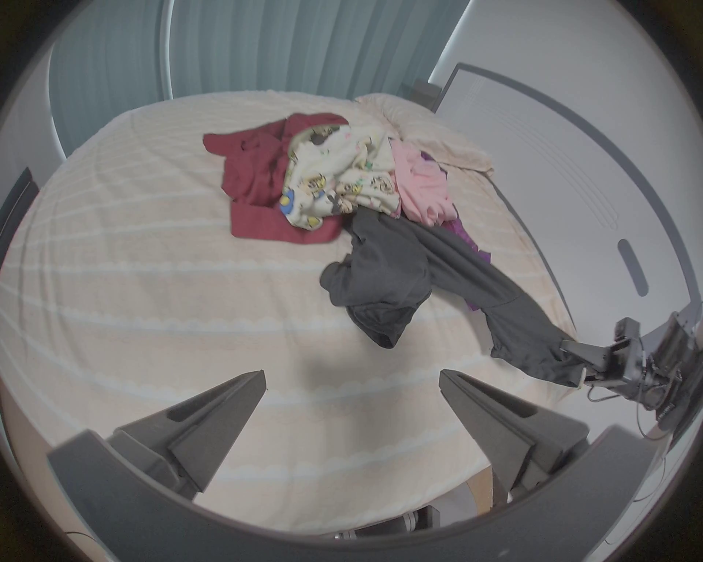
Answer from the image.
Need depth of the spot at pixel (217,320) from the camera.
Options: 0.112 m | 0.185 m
0.185 m
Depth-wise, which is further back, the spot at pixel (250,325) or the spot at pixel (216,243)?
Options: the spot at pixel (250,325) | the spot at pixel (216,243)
the spot at pixel (216,243)
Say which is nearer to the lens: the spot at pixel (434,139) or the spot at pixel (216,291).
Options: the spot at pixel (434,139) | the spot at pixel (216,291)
the spot at pixel (216,291)
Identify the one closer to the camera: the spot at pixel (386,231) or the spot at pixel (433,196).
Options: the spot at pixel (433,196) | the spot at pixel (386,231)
the spot at pixel (386,231)
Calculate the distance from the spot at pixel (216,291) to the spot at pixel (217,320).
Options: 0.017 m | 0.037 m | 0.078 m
0.037 m
